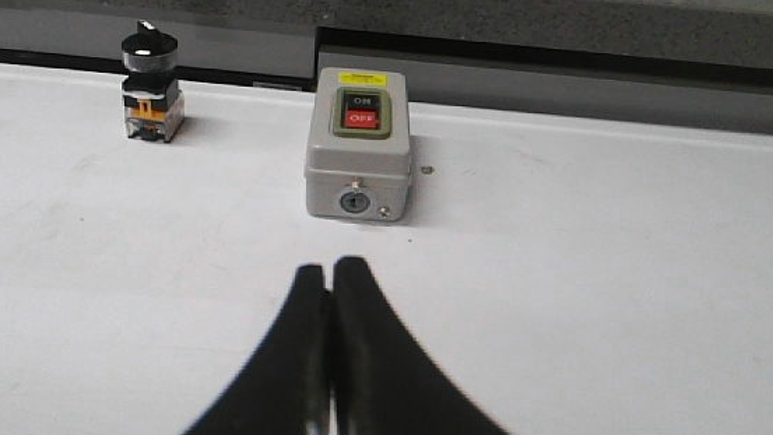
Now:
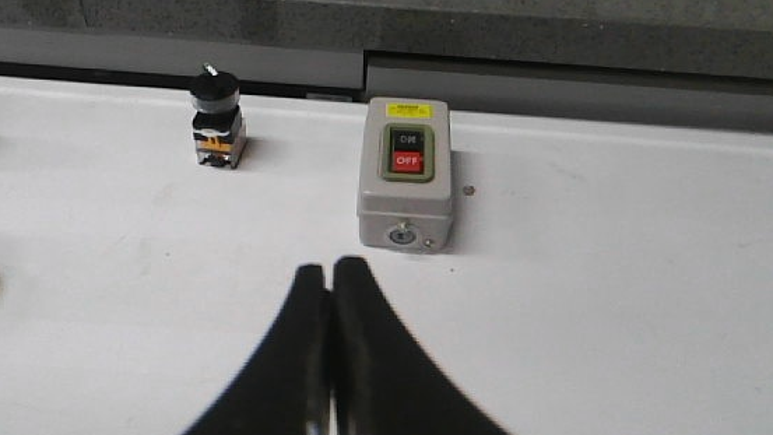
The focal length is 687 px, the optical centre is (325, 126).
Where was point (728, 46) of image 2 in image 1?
[692, 27]
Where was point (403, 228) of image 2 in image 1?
[356, 189]
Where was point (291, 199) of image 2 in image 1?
[230, 172]
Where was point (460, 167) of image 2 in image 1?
[417, 147]
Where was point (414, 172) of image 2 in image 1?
[369, 128]
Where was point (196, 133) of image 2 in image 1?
[126, 96]
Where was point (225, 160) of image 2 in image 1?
[158, 133]
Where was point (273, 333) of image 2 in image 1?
on the gripper
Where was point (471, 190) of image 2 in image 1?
[429, 170]
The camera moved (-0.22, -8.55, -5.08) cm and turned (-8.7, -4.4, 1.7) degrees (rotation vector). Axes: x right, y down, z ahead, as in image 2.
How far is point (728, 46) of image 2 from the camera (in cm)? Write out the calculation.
In image 1: (692, 27)
Lens distortion: small
With the camera's turn undone = (692, 27) rotated by (8.7, 4.4, -1.7) degrees = (773, -103)
Parallax in y = -103 - 46 = -149 px
Pixels from centre = -103 - 126 = -229 px
Depth = (focal length * move down - pixels from centre * move ahead) / parallax = (687 * (-8.55) - (-229) * (-5.08)) / (-149) = (-5873.85 - 1163.32) / (-149) = -7037.17 / (-149) = 47.2 cm
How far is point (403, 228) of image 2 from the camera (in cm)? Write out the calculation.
In image 1: (356, 189)
Lens distortion: small
With the camera's turn undone = (356, 189) rotated by (8.7, 4.4, -1.7) degrees = (409, 83)
Parallax in y = 83 - 228 = -145 px
Pixels from centre = 83 - 126 = -43 px
Depth = (focal length * move down - pixels from centre * move ahead) / parallax = (687 * (-8.55) - (-43) * (-5.08)) / (-145) = (-5873.85 - 218.44) / (-145) = -6092.29 / (-145) = 42.0 cm
